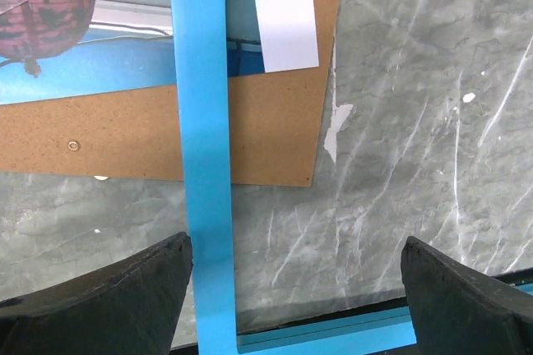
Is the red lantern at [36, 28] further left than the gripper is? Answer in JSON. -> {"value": true}
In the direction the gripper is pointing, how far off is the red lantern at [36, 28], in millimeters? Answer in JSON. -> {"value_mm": 57}
